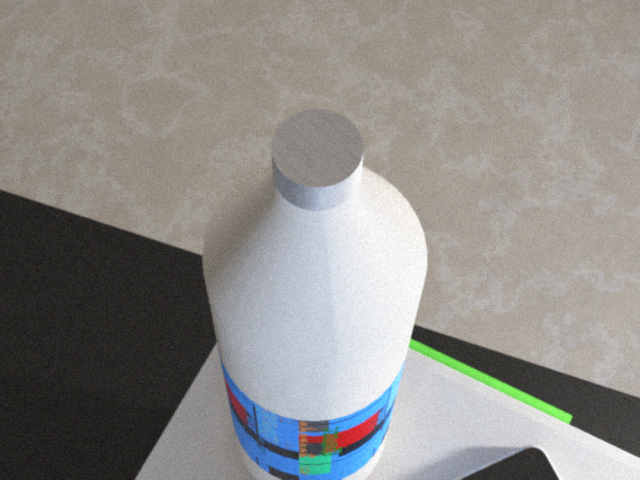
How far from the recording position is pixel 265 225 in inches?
14.57

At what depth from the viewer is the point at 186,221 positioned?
1.829m

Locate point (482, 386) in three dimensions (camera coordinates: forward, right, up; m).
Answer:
(0.648, 0.099, -0.090)

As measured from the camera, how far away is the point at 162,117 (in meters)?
1.924

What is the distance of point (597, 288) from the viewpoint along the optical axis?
5.850 ft

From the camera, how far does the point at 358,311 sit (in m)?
0.386

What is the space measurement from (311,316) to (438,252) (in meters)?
1.441

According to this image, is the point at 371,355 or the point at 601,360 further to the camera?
the point at 601,360

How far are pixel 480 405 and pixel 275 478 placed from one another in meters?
0.136

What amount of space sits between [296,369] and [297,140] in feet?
0.335

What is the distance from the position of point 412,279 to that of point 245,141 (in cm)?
152.4

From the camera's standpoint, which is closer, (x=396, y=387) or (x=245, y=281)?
(x=245, y=281)

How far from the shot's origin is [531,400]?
2.354ft

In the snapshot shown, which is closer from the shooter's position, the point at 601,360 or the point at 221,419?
the point at 221,419

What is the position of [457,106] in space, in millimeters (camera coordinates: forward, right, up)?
(1944, 252, 245)

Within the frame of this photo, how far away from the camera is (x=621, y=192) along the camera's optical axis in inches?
73.52

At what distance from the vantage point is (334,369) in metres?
0.407
